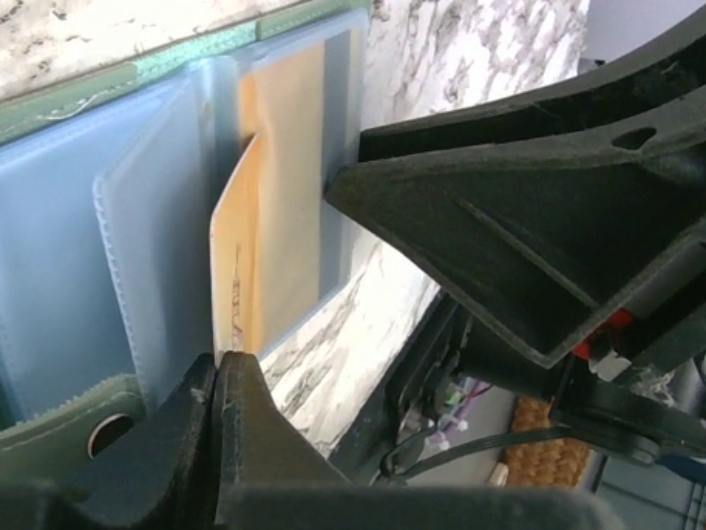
How far off is the spot at pixel column 107, row 17 from whoever took this picture, in mm? Reply in plain English.
The spot at pixel column 107, row 17 sits about 124 mm away.
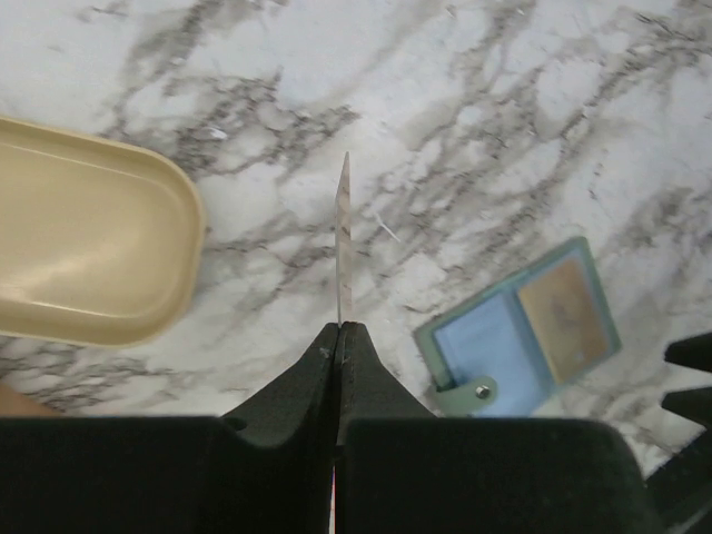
How far off is the spot at pixel column 327, row 92 from whoever took this picture, in mm? Reply in plain English.
The spot at pixel column 327, row 92 sits about 313 mm away.
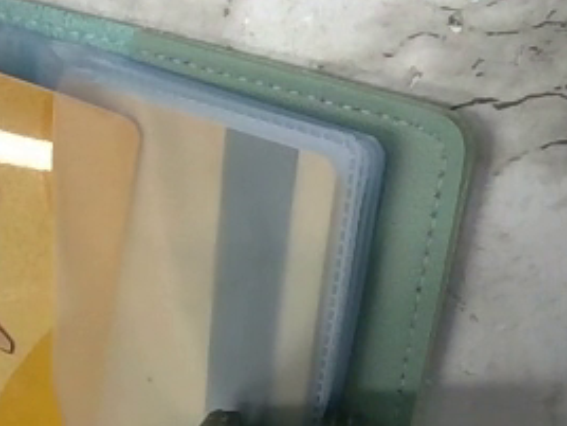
How far off is the spot at pixel column 519, row 71 from whoever took this picture, in mm? Reply in plain English.
The spot at pixel column 519, row 71 sits about 124 mm away.
